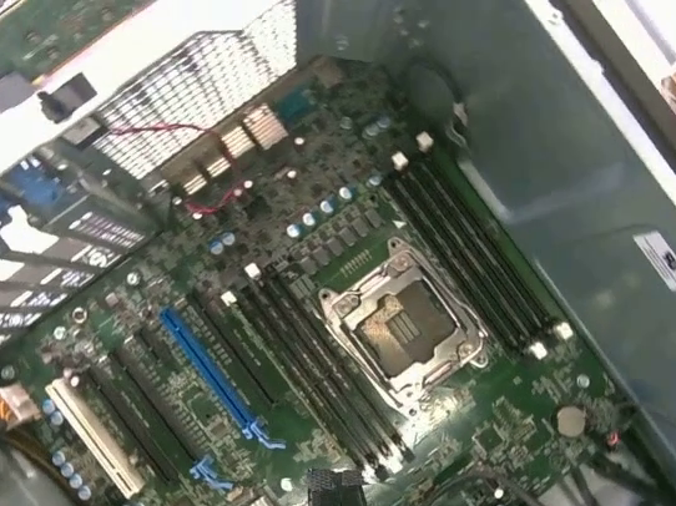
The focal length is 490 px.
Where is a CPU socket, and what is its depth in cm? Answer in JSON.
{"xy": [399, 320], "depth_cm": 31.8}
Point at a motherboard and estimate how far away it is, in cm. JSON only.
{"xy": [341, 317], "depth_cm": 31.4}
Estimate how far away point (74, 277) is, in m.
0.287
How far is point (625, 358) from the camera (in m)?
0.296
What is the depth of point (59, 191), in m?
0.202
